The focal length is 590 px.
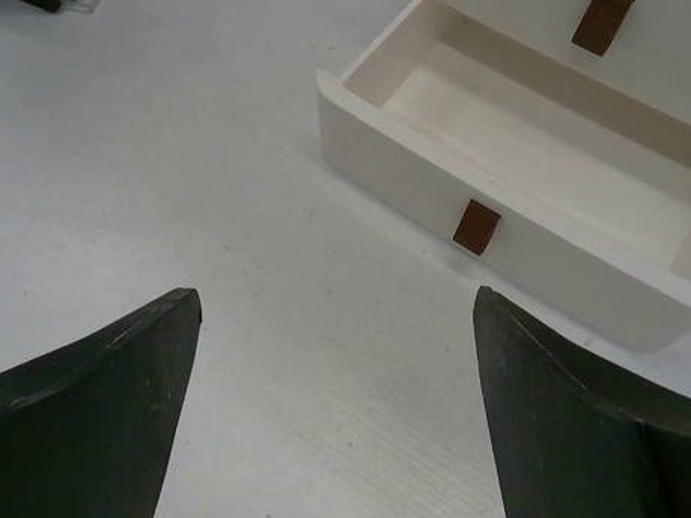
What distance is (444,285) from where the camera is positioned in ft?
1.26

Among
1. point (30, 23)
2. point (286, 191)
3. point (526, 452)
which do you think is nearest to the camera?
point (526, 452)

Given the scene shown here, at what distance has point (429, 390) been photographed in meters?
0.35

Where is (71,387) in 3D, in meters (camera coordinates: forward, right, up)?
(0.087, -0.040, -0.019)

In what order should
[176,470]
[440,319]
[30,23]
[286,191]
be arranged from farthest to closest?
[30,23] > [286,191] > [440,319] > [176,470]

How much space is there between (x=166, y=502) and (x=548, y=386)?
0.972 feet

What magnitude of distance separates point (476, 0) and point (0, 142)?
0.36m

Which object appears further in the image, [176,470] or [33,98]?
[33,98]

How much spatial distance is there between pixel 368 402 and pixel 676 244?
0.756 ft

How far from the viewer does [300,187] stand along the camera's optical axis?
41.8 cm

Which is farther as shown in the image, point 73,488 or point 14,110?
point 14,110

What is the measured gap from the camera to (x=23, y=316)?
38.1 centimetres

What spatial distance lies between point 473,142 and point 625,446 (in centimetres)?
38.1

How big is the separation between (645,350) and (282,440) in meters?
0.23

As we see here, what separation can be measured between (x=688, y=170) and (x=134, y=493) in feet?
1.39

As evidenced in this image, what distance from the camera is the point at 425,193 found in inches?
14.47

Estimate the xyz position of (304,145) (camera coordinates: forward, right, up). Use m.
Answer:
(0.433, -0.030, 0.084)

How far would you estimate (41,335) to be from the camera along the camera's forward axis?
1.231 feet

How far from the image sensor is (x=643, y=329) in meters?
0.34

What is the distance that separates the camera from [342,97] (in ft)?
1.18

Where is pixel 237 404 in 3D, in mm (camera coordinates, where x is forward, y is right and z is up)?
(354, -64, -86)

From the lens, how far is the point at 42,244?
0.40 meters

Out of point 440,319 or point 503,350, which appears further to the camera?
point 440,319
